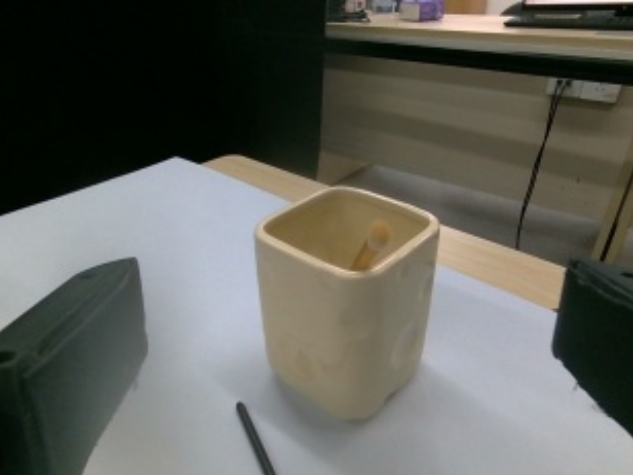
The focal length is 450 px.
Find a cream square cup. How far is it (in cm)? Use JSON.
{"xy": [346, 297], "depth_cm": 20.8}
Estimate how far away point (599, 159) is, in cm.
123.4
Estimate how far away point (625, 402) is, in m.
0.074
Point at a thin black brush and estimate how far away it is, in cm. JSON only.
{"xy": [257, 451], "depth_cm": 24.7}
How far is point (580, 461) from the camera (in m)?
0.237
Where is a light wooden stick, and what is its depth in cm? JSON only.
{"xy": [373, 243], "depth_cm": 18.9}
